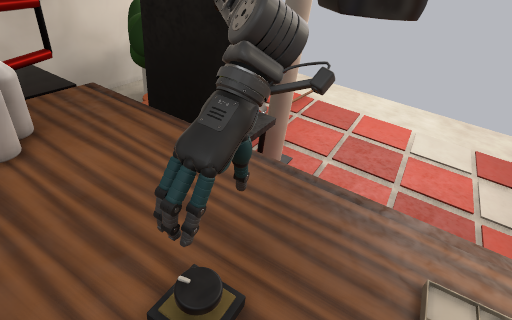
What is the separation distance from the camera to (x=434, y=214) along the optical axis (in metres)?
1.882

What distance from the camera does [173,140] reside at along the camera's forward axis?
766mm

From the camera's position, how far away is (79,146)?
0.696 m

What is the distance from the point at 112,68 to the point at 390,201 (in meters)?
2.603

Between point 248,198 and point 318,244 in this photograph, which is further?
point 248,198

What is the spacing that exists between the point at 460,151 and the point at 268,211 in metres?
2.691

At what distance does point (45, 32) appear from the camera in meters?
1.621

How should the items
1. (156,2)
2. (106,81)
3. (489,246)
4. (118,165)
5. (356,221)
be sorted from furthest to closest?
(106,81), (489,246), (156,2), (118,165), (356,221)

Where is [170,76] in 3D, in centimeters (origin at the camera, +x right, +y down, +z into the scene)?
(-34.9, -34.1, 124.1)

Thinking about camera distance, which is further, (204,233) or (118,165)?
(118,165)

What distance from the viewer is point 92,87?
3.170ft

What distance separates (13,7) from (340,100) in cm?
282.1

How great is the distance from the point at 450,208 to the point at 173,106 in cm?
184.2

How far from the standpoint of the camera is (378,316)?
441mm

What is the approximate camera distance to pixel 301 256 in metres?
0.514

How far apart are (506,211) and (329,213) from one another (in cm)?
205.4

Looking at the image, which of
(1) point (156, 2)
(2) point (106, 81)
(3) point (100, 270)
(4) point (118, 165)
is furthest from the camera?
(2) point (106, 81)

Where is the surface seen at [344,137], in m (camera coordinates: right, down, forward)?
(0.766, -0.195, 2.631)

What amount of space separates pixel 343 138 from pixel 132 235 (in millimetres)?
2334

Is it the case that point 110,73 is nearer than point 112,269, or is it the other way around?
point 112,269

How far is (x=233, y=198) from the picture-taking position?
0.613 meters

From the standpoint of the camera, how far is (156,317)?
0.377m

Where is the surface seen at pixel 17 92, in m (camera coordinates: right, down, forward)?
(-0.510, -0.144, 0.650)
